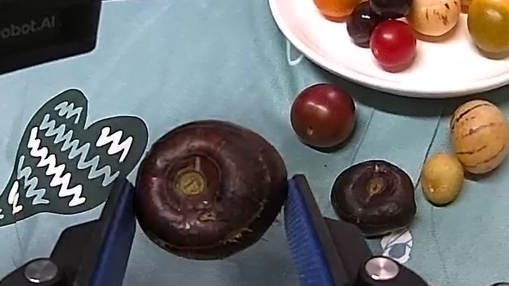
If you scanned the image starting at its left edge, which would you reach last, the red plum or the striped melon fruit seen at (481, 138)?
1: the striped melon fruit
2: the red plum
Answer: 1
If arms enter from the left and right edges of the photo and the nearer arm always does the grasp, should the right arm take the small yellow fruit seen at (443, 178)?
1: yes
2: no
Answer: 1
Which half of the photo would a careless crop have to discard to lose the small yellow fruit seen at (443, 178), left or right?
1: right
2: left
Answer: 1
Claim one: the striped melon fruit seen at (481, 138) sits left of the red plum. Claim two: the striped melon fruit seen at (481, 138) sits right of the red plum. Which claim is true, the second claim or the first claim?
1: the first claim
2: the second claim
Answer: 2
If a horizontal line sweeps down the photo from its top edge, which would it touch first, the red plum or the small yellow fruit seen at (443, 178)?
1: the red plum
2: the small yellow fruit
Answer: 1
